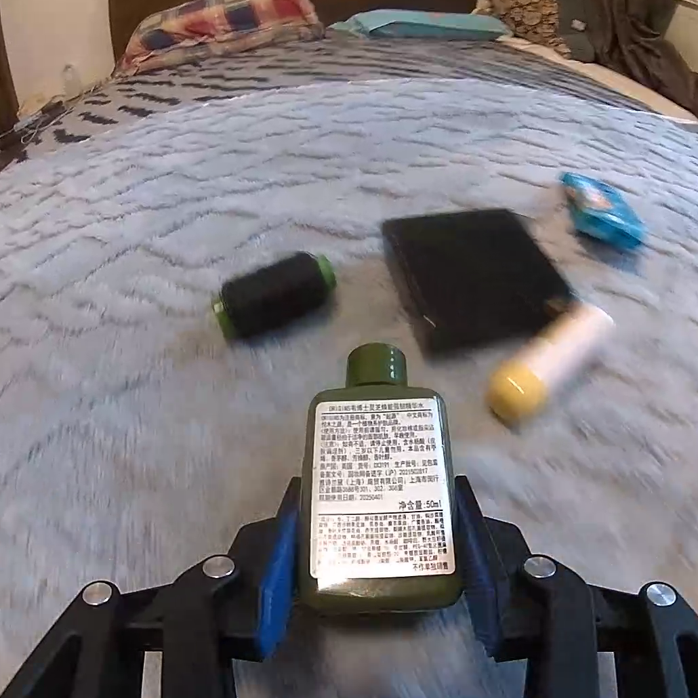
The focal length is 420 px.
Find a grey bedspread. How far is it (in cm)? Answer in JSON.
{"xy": [50, 419], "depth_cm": 13.8}
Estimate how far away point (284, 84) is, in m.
0.55
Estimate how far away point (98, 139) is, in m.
0.38
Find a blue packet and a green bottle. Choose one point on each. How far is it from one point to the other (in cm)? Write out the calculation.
Blue packet: at (600, 211), depth ≈ 20.7 cm
Green bottle: at (378, 517), depth ≈ 9.7 cm
Difference across the image ≈ 18.6 cm
Depth difference = 20.7 - 9.7 = 11.0 cm
Total distance = sqrt(difference across the image^2 + depth difference^2) = sqrt(18.6^2 + 11.0^2) = 21.6 cm
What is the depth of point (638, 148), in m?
0.38
